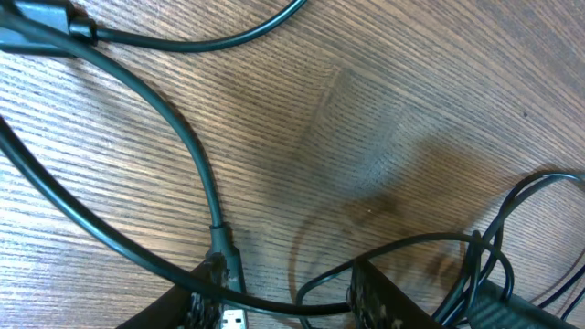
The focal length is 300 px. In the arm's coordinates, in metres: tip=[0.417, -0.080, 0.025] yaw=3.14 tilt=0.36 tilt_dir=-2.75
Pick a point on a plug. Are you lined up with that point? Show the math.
Plug: pixel (68, 22)
Spot straight below the gripper: (263, 217)
Error right in the picture ≈ -0.055 m
Error up in the picture ≈ 0.073 m
Picture right, in the arm's axes = (cos(yaw), sin(yaw)) = (cos(3.14), sin(3.14)) = (-1.000, 0.002)
Picture up, in the arm's axes = (-sin(yaw), cos(yaw)) = (-0.002, -1.000)
Move = error right * picture right + error up * picture up = -0.055 * (-1.000, 0.002) + 0.073 * (-0.002, -1.000) = (0.055, -0.073) m
Target = tip + move = (0.417, -0.080) + (0.055, -0.073) = (0.472, -0.153) m
Length of the move = sqrt(0.055^2 + (-0.073)^2) = 0.091 m
Lined up (within 0.02 m)? 0.091 >= 0.02, so no
